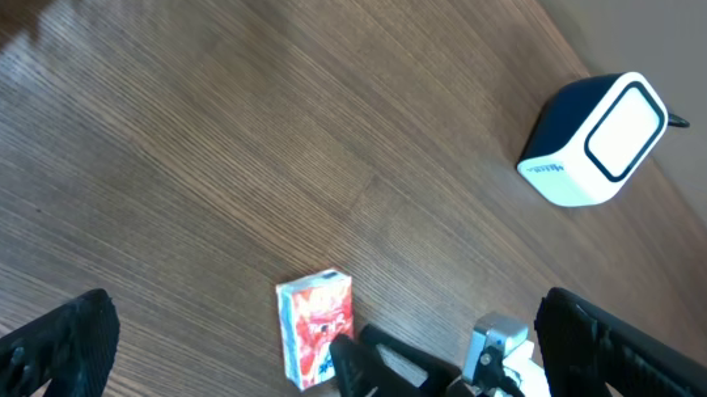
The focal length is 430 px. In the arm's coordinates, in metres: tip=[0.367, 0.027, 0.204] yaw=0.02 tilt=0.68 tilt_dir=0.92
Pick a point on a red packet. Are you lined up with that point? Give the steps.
Red packet: pixel (316, 298)
Spot straight below the gripper: (182, 227)
Gap right in the image ≈ 0.088 m
Gap up in the image ≈ -0.050 m
Image right, in the arm's axes = (cos(yaw), sin(yaw)) = (cos(0.02), sin(0.02)) = (1.000, 0.020)
Image up, in the arm's axes = (-sin(yaw), cos(yaw)) = (-0.020, 1.000)
Move = gap right · image right + gap up · image up = 0.088 · (1.000, 0.020) + (-0.050) · (-0.020, 1.000) = (0.089, -0.048) m
Goal = tip + move = (0.367, 0.027) + (0.089, -0.048) = (0.456, -0.021) m
Length of the move = √(0.089² + (-0.048)²) = 0.101 m
Lined up (within 0.02 m)? 0.101 ≥ 0.02, so no
